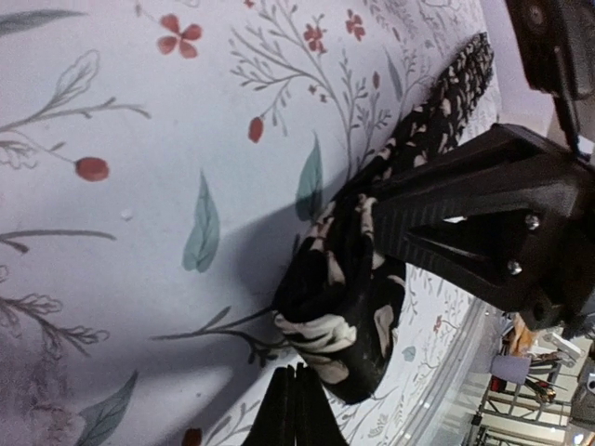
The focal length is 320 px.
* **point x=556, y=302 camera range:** 9.3 cm.
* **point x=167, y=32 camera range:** 6.9 cm.
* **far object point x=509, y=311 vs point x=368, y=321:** Point x=509, y=311.
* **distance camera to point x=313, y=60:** 11.0 cm.
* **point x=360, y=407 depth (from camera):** 15.3 cm.
